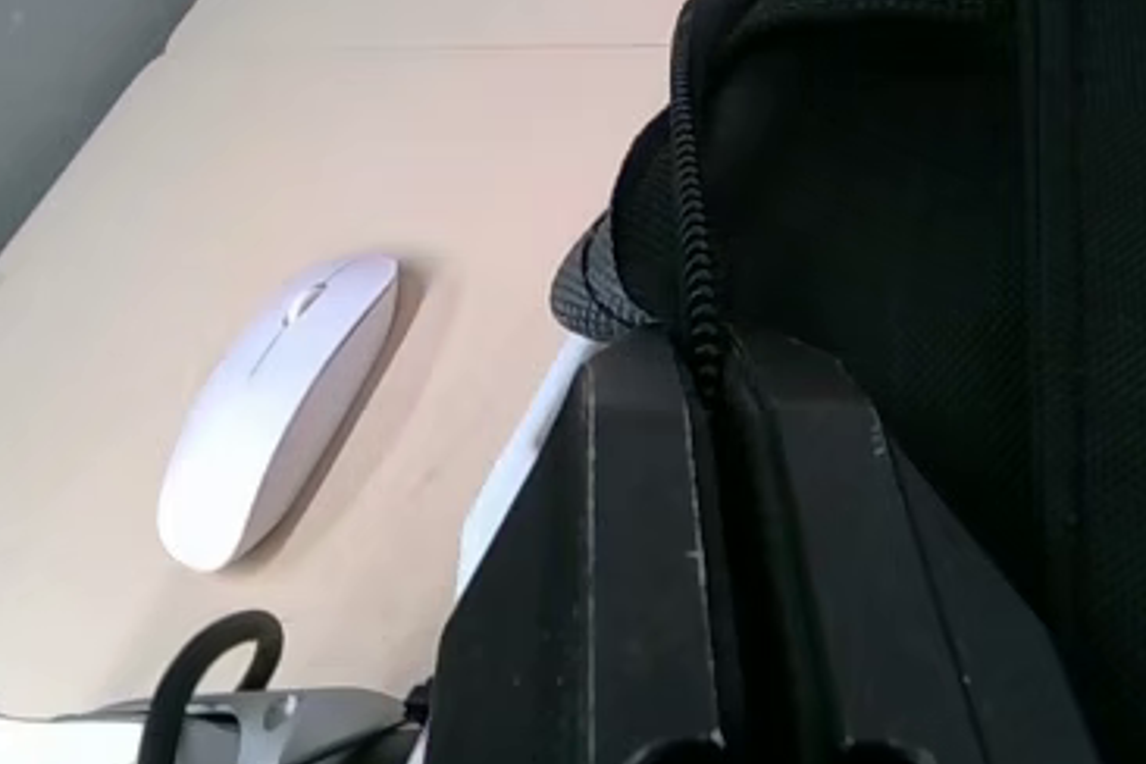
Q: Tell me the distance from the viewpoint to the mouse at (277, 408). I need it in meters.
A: Close to 0.365 m.
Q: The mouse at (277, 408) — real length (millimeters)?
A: It comes to about 109 mm.
